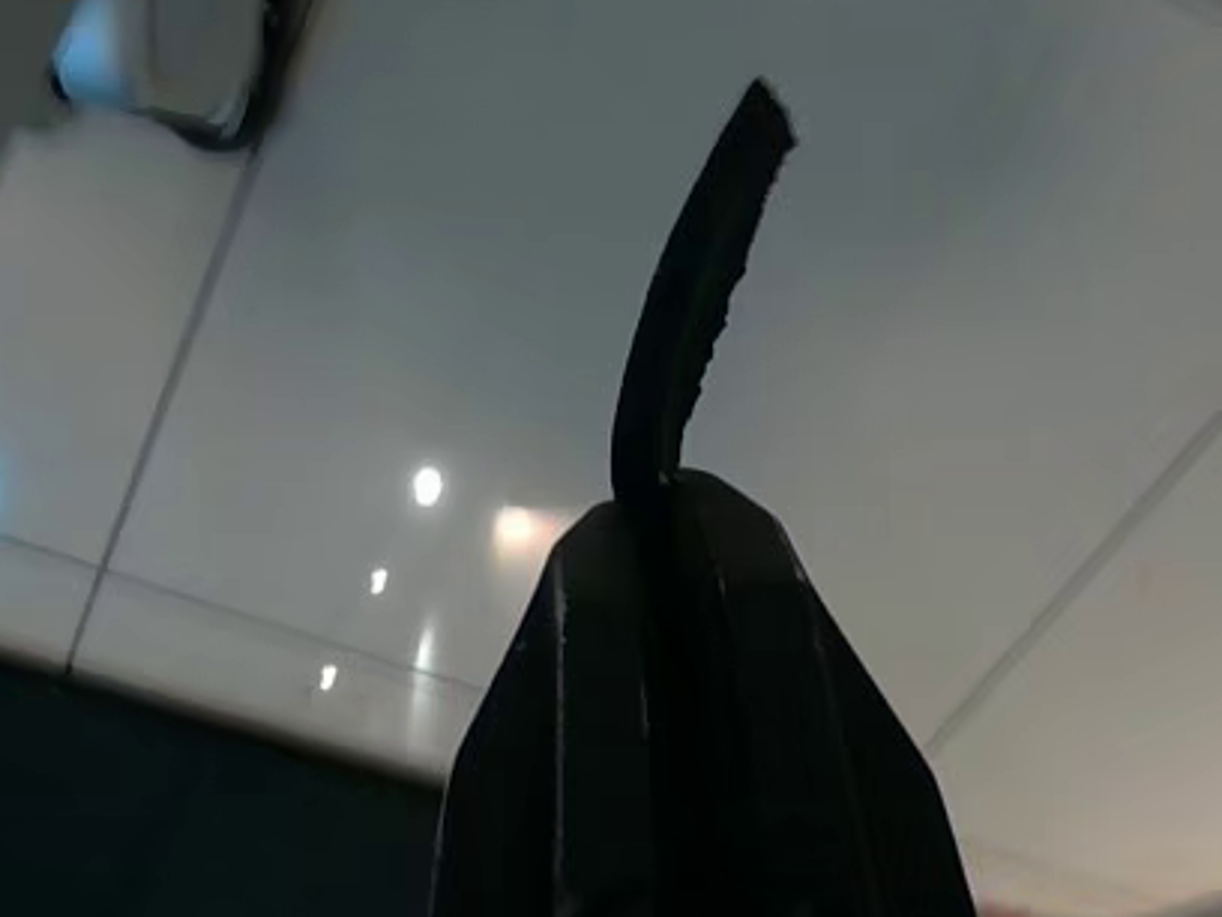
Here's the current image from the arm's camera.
the thin dark strip at pixel column 699, row 289 longest visible dimension: 38 millimetres
depth reading for the thin dark strip at pixel column 699, row 289: 98 millimetres
